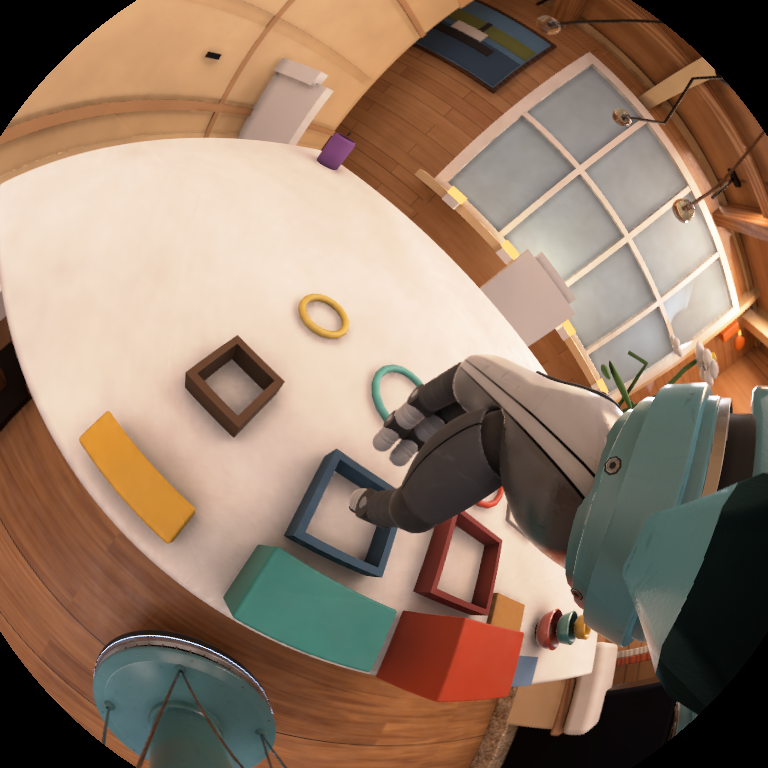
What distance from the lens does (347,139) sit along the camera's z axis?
586mm

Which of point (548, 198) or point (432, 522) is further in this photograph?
point (548, 198)

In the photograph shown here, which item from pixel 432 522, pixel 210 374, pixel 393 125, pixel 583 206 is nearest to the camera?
pixel 432 522

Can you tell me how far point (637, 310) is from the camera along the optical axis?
4.918 feet

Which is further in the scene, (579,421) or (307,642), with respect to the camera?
(307,642)

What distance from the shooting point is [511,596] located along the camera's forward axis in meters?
0.256

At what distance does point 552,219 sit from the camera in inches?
57.54

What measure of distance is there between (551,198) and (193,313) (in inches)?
85.76

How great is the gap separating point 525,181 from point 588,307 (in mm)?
1073

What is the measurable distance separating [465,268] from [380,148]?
123.2 cm

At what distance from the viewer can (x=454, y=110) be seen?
1266mm

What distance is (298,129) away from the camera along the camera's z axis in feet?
2.300

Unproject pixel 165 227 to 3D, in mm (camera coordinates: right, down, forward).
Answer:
(-246, -176, 205)

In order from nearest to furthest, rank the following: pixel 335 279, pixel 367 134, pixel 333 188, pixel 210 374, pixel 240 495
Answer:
1. pixel 240 495
2. pixel 210 374
3. pixel 335 279
4. pixel 333 188
5. pixel 367 134

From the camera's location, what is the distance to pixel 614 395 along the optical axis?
1.922 metres

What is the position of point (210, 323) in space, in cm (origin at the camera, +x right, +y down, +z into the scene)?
(-15.1, -5.3, 20.3)

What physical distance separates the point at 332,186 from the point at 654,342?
2661 millimetres

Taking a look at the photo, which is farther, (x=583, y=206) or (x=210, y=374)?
(x=583, y=206)

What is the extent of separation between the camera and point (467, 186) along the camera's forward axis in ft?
5.124

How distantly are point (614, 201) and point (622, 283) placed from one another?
63.9 cm

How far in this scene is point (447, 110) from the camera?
4.205ft

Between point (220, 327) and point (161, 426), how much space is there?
0.335ft

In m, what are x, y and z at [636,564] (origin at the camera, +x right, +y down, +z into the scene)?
(0.032, 0.023, 0.019)
